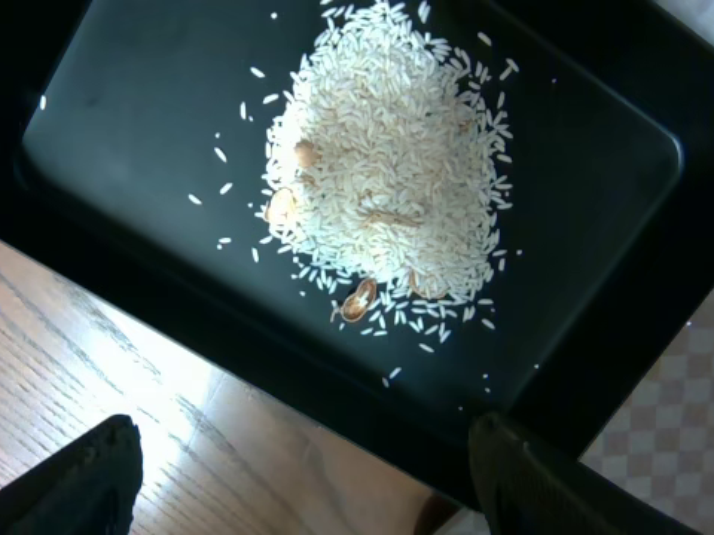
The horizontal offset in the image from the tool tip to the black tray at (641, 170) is 0.147 meters to the right.
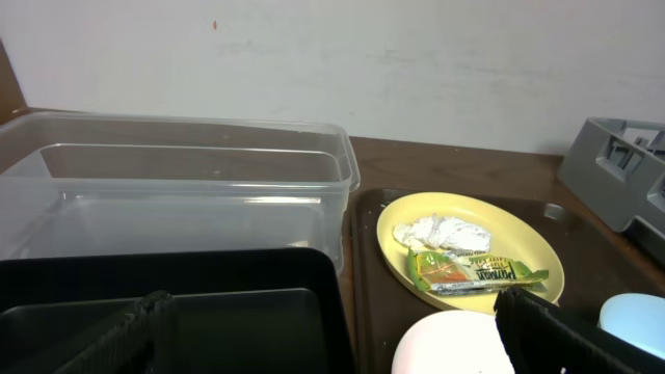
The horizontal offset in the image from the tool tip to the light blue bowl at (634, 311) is 0.242 meters to the right.
